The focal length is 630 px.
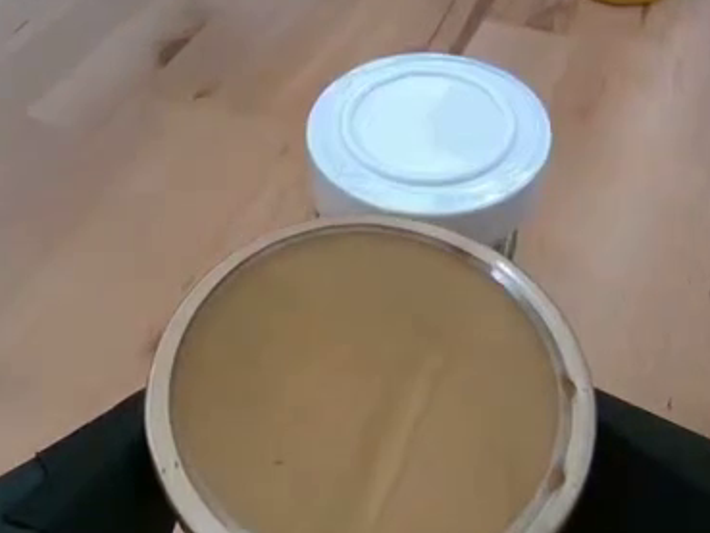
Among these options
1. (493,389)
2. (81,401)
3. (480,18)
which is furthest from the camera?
(480,18)

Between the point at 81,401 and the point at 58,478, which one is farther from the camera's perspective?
the point at 81,401

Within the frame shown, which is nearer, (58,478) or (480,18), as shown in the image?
(58,478)

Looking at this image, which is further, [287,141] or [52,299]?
[287,141]

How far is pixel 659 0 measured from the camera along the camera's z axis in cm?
32.7

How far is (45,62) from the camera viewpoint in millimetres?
313

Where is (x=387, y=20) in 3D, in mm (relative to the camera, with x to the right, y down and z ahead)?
(16, -125, 325)

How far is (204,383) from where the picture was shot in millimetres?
81

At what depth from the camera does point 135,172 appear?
26.3 centimetres

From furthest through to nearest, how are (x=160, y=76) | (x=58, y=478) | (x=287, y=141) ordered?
(x=160, y=76) > (x=287, y=141) > (x=58, y=478)

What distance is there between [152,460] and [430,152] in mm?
69

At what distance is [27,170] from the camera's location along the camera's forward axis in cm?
26.5

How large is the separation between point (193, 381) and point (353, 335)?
23 millimetres

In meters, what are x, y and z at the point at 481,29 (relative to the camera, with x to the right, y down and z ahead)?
(0.061, -0.115, 0.317)

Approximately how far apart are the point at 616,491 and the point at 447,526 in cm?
2.1

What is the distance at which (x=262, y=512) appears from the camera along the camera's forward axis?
0.071 m

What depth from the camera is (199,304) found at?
87 mm

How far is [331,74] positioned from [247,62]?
1.70 inches

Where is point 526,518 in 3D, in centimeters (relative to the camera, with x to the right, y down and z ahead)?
(1.9, 2.9, 7.1)

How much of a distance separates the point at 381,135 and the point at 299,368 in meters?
0.049

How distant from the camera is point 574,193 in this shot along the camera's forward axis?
25.3 centimetres

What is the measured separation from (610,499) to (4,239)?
243mm

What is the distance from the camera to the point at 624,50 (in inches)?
12.00
